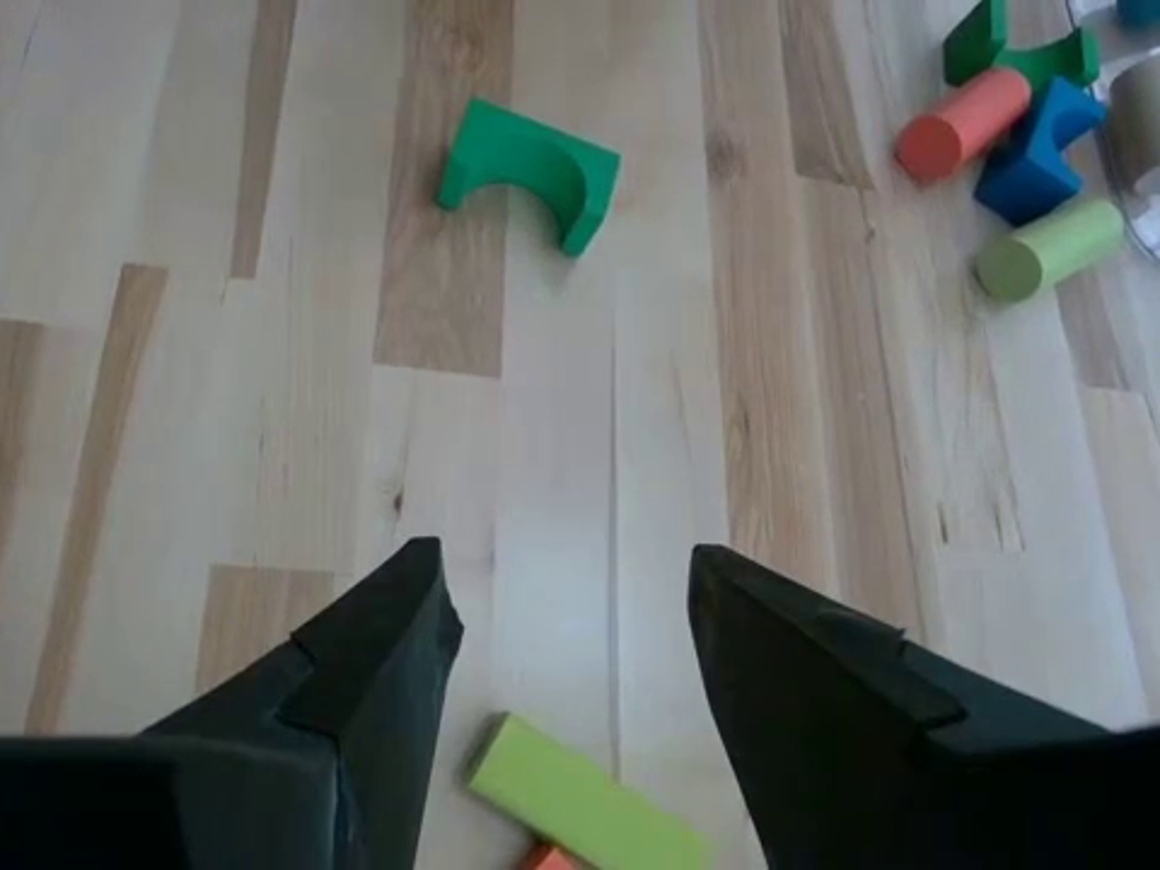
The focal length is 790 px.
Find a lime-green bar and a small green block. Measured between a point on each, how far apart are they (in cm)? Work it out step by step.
Lime-green bar: at (1071, 240), depth ≈ 33.4 cm
Small green block: at (1064, 59), depth ≈ 37.6 cm
Offset across the image ≈ 10.3 cm
Depth offset = 37.6 - 33.4 = 4.2 cm
Total distance = √(offset across the image² + depth offset²) = √(10.3² + 4.2²) = 11.1 cm
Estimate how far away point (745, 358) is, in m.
0.310
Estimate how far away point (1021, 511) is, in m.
0.318
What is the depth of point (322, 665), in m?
0.069
